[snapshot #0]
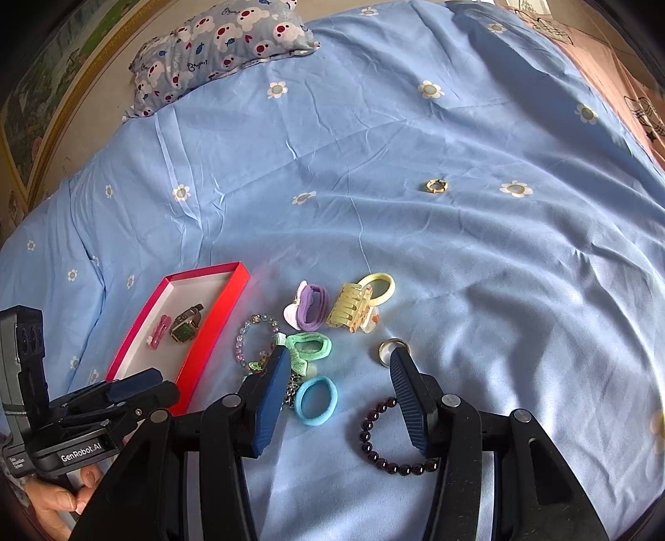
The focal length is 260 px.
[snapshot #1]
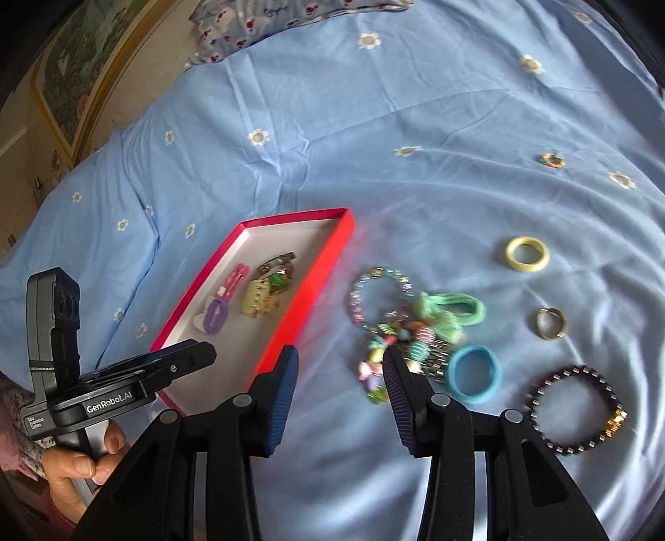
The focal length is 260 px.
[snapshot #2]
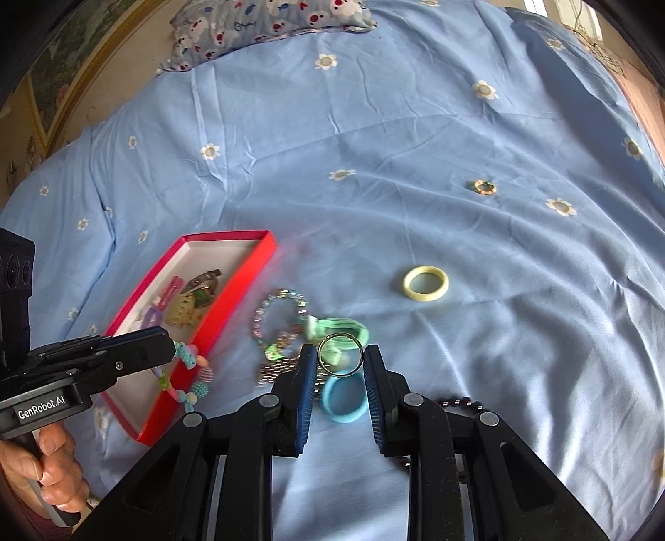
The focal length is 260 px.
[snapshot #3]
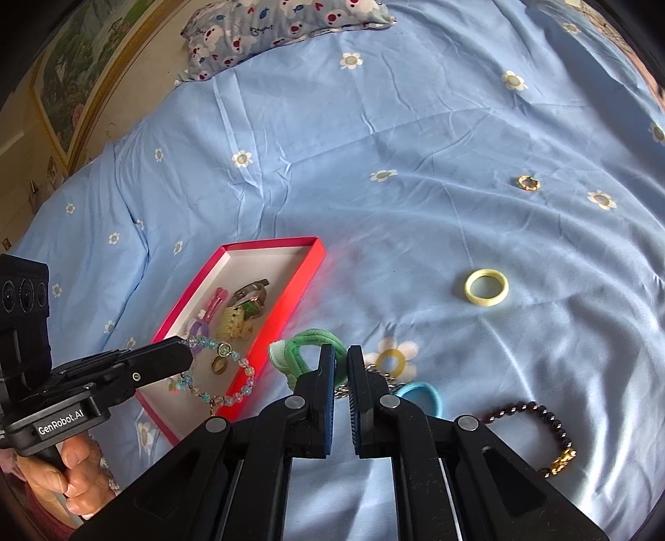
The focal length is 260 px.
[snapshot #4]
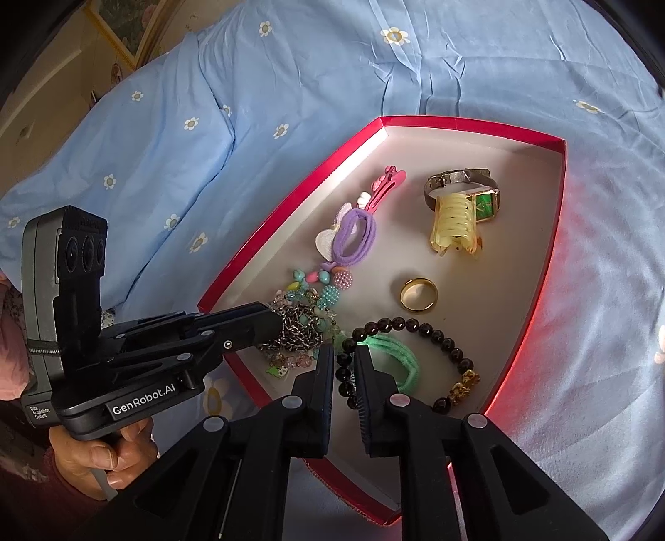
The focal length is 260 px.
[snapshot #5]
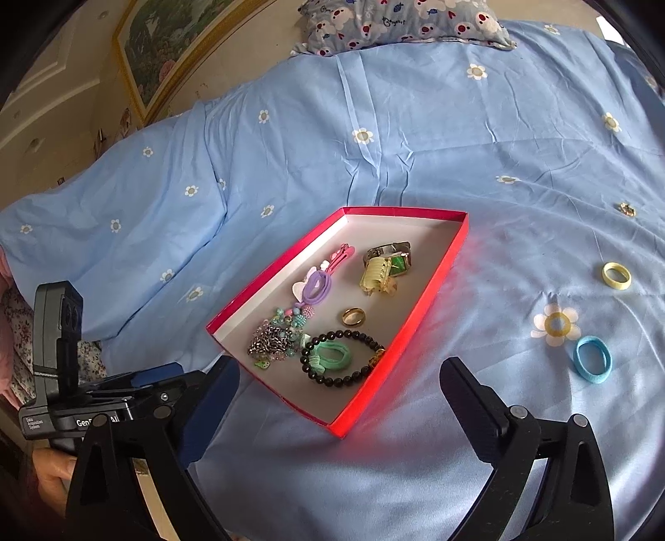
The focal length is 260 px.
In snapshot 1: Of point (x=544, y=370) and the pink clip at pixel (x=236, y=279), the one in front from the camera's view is point (x=544, y=370).
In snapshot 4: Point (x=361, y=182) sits 23.3 cm from the camera.
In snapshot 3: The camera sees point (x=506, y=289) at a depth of 17.1 cm.
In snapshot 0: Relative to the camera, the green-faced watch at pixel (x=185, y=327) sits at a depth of 28.4 cm.
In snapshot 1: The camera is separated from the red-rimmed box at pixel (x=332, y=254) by 26.8 cm.
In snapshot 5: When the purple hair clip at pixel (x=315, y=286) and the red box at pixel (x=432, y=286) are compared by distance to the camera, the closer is the red box.
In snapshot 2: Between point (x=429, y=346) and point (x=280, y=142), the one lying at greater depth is point (x=280, y=142).
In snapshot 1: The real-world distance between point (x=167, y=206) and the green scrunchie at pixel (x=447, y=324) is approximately 84.1 cm.
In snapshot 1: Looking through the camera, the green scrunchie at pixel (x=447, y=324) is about 15.8 cm away.
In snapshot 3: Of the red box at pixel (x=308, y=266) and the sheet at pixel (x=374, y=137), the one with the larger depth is the sheet.
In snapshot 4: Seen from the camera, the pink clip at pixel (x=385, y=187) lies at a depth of 20.0 cm.
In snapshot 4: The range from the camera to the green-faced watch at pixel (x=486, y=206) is 14.3 cm.
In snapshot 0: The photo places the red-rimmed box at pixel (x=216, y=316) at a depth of 27.7 cm.
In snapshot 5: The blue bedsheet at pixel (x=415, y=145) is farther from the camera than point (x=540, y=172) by 16.2 cm.
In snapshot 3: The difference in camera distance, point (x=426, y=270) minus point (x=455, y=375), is 7.3 cm.
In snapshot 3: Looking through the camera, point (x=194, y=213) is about 58.9 cm away.
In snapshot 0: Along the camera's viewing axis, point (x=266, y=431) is 7.3 cm out.
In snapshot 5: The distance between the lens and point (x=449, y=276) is 24.5 cm.
